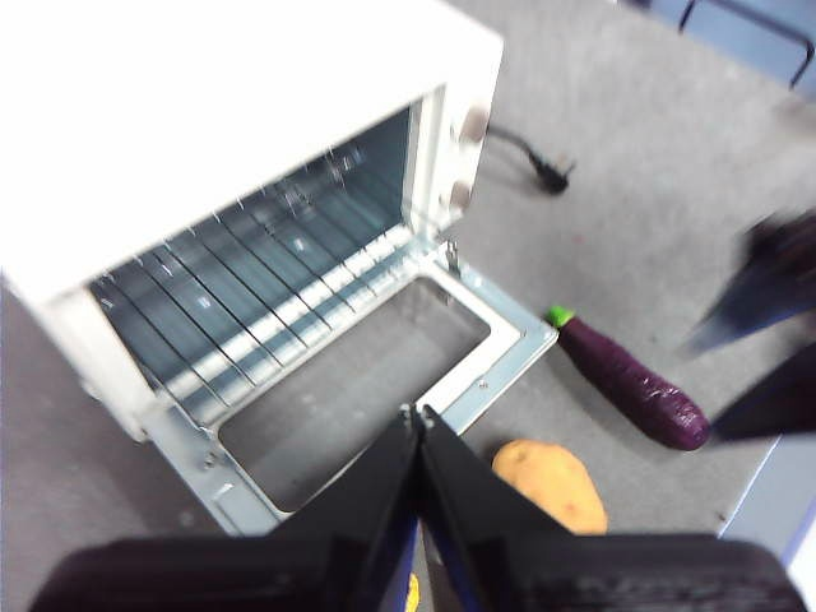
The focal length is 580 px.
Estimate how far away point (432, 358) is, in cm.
52.0
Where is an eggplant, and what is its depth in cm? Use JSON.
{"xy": [658, 408], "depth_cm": 47.2}
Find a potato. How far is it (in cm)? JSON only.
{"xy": [545, 472], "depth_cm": 40.9}
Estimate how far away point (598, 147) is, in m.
0.718
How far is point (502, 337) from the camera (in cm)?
48.8
